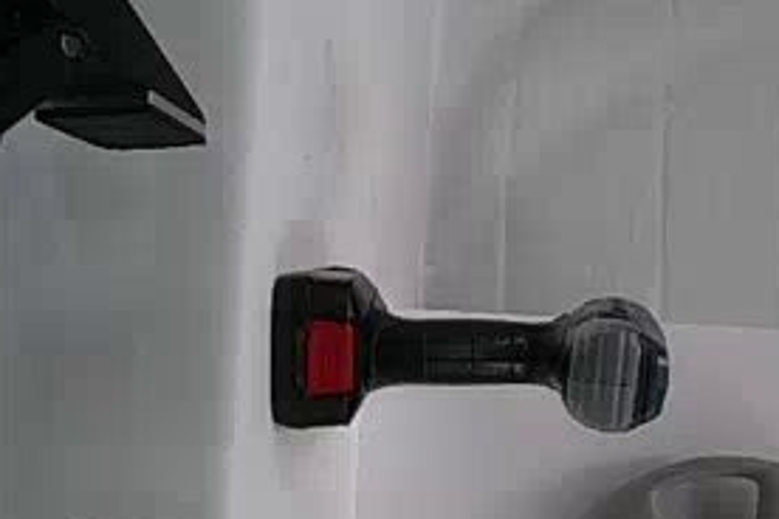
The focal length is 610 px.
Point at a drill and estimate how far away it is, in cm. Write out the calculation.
Location: (464, 351)
Edge pixels: (272, 347), (667, 354)
Span in the image = sqrt((667 - 272)^2 + (354 - 347)^2) = 395 px
Real span: about 15.1 cm
Distance = focal length * real span / span in the image = 610 * 15.1 / 395 = 23.3 cm
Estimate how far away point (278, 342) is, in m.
0.238
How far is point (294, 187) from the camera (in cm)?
26.8
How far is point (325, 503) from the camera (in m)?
0.375
